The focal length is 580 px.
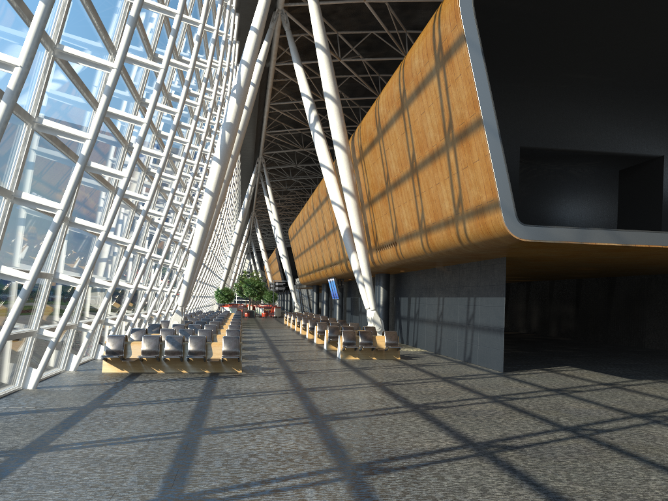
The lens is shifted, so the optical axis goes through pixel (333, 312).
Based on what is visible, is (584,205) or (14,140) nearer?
(14,140)

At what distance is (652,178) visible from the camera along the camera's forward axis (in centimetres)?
1867

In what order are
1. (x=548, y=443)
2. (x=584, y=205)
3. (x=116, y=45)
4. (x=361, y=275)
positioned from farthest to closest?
(x=361, y=275)
(x=584, y=205)
(x=116, y=45)
(x=548, y=443)

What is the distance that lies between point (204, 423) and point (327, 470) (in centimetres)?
282

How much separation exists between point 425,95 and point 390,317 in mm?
14225

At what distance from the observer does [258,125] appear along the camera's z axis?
41.6m

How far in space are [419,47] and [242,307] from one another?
4369 cm

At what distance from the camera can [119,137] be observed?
12819 millimetres

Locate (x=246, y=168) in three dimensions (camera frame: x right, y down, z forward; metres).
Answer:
(-8.31, -13.67, 54.48)

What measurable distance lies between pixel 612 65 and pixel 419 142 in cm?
629

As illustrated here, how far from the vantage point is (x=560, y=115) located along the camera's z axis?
17.6m

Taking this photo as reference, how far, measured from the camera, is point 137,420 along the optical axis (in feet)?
27.6

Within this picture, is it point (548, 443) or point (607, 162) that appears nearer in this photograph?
point (548, 443)

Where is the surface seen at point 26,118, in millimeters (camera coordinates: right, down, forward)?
(-4325, -2735, 8087)

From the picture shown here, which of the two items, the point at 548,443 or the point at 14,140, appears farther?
the point at 14,140

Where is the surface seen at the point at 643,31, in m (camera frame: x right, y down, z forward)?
(7.47, -6.79, 13.87)

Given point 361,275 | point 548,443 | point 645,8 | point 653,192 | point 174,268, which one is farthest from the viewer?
point 174,268

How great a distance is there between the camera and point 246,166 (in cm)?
5366

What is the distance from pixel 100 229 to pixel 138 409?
3920 mm

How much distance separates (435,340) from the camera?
66.9 ft

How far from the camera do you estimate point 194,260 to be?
2097cm

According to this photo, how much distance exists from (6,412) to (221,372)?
223 inches

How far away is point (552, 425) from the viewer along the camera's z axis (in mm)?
8647
